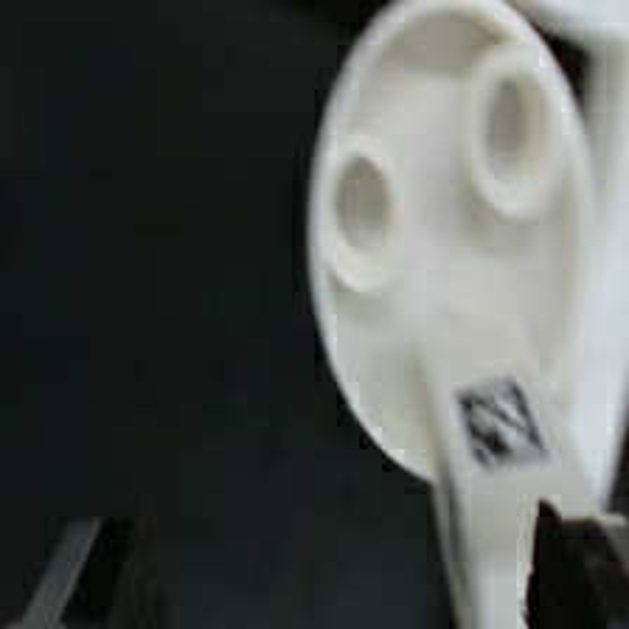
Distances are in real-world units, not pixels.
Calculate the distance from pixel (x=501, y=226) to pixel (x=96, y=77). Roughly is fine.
7 inches
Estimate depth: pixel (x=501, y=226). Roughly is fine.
7 inches
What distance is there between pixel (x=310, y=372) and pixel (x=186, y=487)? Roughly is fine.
3 inches
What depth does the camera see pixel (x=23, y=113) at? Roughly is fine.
8 inches
